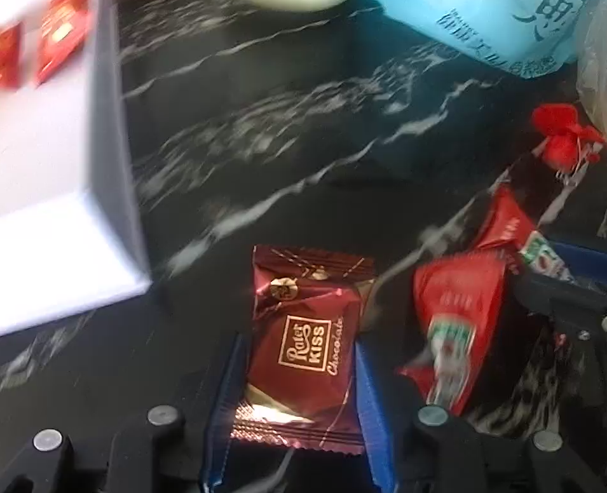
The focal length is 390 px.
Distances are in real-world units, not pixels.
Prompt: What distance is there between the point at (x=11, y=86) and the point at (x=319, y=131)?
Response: approx. 18.4 cm

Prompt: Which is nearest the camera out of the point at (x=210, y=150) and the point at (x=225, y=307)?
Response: the point at (x=225, y=307)

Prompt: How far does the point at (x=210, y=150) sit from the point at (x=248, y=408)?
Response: approx. 11.1 cm

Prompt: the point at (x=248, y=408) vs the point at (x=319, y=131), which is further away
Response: the point at (x=319, y=131)

